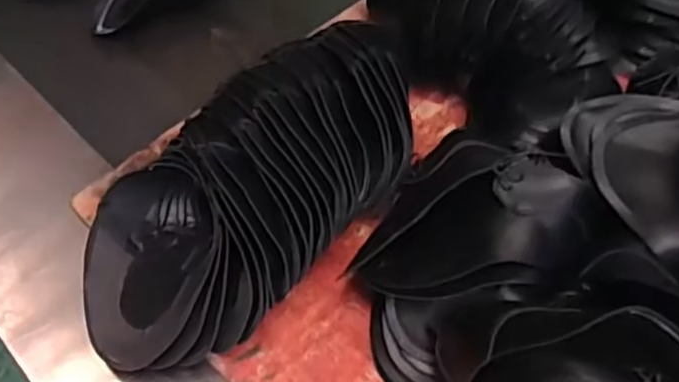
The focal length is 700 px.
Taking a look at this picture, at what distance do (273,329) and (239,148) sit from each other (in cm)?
20.2

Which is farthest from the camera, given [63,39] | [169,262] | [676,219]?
[63,39]

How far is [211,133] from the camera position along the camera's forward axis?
0.72m

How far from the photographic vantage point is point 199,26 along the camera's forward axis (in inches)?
44.16

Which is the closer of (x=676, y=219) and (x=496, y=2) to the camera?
(x=676, y=219)

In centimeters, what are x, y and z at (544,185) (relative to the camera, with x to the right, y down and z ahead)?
(19.9, -0.5, 72.4)

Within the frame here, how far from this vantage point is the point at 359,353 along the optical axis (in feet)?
2.45

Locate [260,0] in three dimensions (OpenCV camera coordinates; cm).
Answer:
(-13.6, -32.4, 118.8)

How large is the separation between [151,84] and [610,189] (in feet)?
2.10

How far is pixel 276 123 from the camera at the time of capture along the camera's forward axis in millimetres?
742

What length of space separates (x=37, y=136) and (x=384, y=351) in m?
0.58

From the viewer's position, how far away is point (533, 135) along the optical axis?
2.666 ft

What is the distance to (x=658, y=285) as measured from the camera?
0.63 metres

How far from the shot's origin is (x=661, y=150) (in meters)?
0.73

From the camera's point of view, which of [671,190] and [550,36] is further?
[550,36]

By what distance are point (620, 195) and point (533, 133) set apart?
130 millimetres

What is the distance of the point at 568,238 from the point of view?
72.0 cm

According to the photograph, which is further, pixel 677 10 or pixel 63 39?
pixel 63 39

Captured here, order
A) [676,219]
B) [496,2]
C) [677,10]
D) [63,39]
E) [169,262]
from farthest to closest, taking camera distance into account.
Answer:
[63,39] → [677,10] → [496,2] → [169,262] → [676,219]

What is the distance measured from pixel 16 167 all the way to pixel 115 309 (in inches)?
12.33

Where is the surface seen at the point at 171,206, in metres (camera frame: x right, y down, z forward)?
(-0.203, 0.019, 0.826)

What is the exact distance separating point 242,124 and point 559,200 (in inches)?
12.81

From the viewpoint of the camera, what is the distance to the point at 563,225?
722 mm
